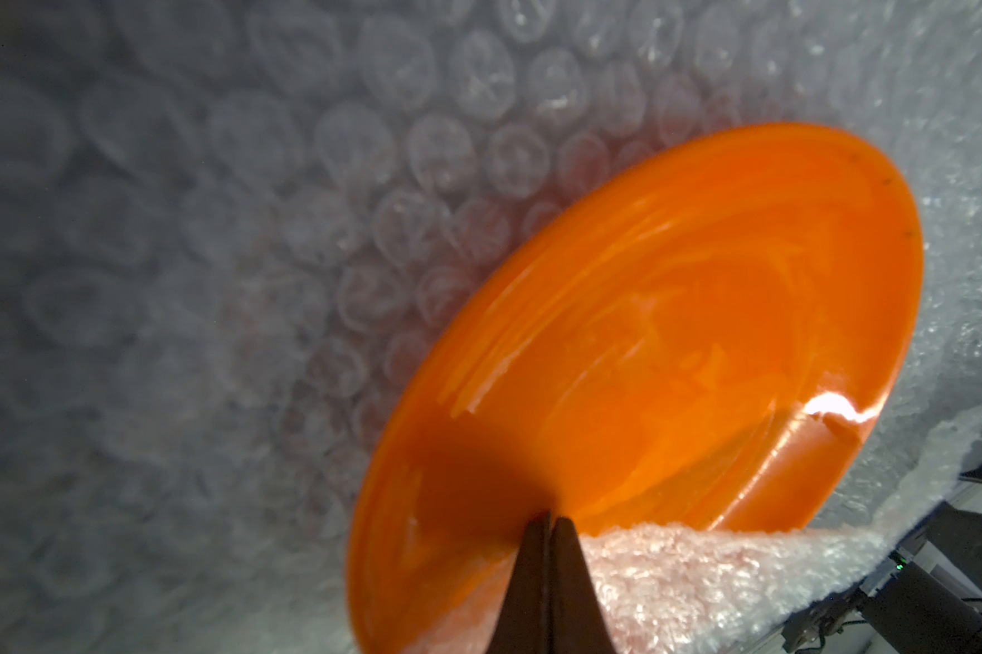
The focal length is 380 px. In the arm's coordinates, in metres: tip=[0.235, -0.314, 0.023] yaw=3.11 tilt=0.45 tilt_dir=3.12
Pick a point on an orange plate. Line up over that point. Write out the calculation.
Orange plate: at (663, 370)
Going straight down, the gripper lands at: (525, 519)
Error right in the image ≈ 0.033 m
Error up in the image ≈ 0.040 m
Image right, in the arm's axes = (cos(yaw), sin(yaw)) = (cos(3.11), sin(3.11)) = (-1.000, 0.032)
Image up, in the arm's axes = (-sin(yaw), cos(yaw)) = (-0.032, -1.000)
Move = error right * image right + error up * image up = 0.033 * (-1.000, 0.032) + 0.040 * (-0.032, -1.000) = (-0.034, -0.039) m
New position = tip + move = (0.235, -0.314) + (-0.034, -0.039) = (0.201, -0.353) m
Distance to move = sqrt((-0.034)^2 + (-0.039)^2) = 0.052 m
Lined up already (within 0.02 m)? 0.052 >= 0.02, so no
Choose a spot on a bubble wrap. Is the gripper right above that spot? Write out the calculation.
Bubble wrap: at (276, 172)
Going straight down, the gripper lands at: (525, 519)
Error right in the image ≈ -0.035 m
Error up in the image ≈ 0.083 m
Image right, in the arm's axes = (cos(yaw), sin(yaw)) = (cos(3.11), sin(3.11)) = (-1.000, 0.032)
Image up, in the arm's axes = (-sin(yaw), cos(yaw)) = (-0.032, -1.000)
Move = error right * image right + error up * image up = -0.035 * (-1.000, 0.032) + 0.083 * (-0.032, -1.000) = (0.032, -0.084) m
New position = tip + move = (0.235, -0.314) + (0.032, -0.084) = (0.267, -0.398) m
Distance to move = sqrt(0.032^2 + (-0.084)^2) = 0.090 m
Lined up (within 0.02 m)? 0.090 >= 0.02, so no
